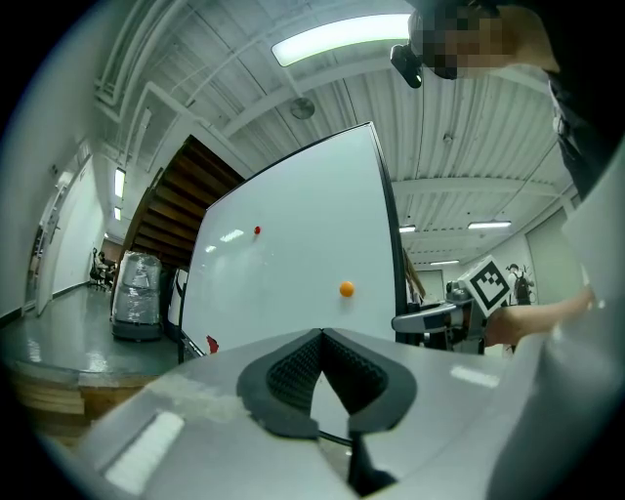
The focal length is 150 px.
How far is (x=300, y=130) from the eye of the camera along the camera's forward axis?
1390mm

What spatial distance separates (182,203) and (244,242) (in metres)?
2.262

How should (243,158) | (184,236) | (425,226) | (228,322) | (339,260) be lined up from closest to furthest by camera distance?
(339,260), (228,322), (243,158), (184,236), (425,226)

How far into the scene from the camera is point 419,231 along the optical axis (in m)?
3.260

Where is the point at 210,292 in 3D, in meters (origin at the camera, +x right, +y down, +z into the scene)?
(-0.407, 0.158, 0.490)

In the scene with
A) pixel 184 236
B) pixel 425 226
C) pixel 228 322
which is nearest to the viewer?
pixel 228 322

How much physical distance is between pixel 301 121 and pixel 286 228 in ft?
5.296

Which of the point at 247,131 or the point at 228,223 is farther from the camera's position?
the point at 247,131

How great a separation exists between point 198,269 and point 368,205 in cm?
75.5

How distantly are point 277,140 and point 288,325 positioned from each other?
6.463 ft

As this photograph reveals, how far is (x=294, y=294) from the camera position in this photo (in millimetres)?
329

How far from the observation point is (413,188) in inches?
72.70

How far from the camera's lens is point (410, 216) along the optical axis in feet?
8.938

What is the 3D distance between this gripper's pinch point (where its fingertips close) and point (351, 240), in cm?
22.5

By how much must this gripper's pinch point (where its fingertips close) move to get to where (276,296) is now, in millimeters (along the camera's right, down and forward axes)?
(-103, 57, 238)

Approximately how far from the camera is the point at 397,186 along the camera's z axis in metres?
1.936

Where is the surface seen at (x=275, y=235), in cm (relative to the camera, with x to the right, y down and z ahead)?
(-11.3, -4.5, 40.8)

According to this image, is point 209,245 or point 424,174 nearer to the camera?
point 209,245

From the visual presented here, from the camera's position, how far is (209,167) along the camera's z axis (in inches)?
63.26

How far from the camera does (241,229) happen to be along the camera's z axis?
499 millimetres

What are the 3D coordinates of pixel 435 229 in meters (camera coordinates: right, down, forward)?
(3.010, -0.553, 3.107)

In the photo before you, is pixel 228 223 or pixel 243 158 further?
pixel 243 158

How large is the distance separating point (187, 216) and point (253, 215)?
247.0 centimetres

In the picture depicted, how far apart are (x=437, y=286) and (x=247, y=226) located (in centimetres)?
614.2

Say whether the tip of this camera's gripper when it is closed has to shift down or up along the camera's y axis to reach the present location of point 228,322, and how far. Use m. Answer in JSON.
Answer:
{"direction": "down", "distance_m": 0.171}

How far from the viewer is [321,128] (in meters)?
1.359

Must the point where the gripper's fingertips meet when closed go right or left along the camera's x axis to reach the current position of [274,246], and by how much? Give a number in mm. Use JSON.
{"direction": "left", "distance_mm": 120}
